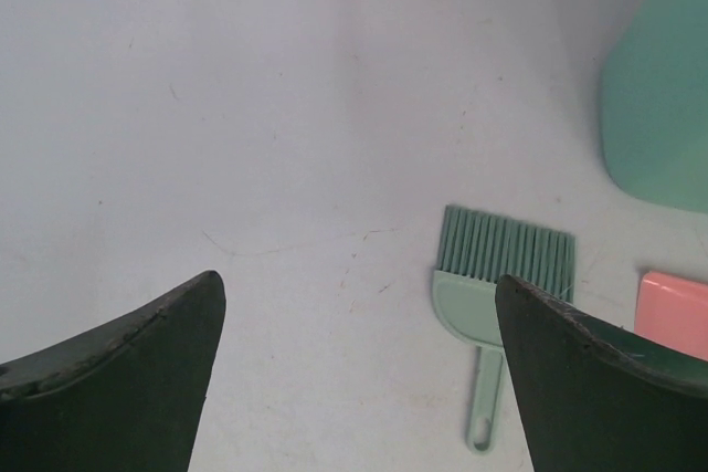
### Looking down the gripper's axis, how far ahead of the tips is the thin green brush at column 495, row 245?
[a] 335 mm
[b] 659 mm
[c] 170 mm
c

### lateral delta fingertips to the thin green brush at column 495, row 245
[a] 117 mm to the right
[b] 117 mm to the left
a

